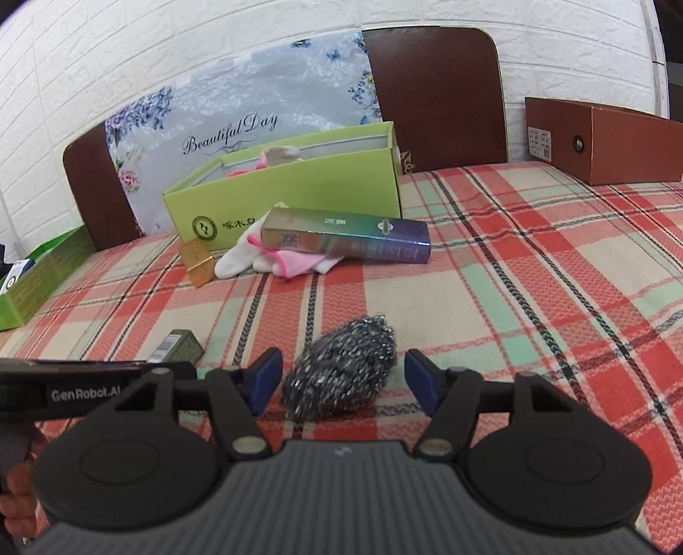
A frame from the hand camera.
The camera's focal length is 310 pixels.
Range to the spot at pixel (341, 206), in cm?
32 centimetres
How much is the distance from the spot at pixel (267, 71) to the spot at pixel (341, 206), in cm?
28 centimetres
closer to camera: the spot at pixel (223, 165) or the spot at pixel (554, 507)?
the spot at pixel (554, 507)
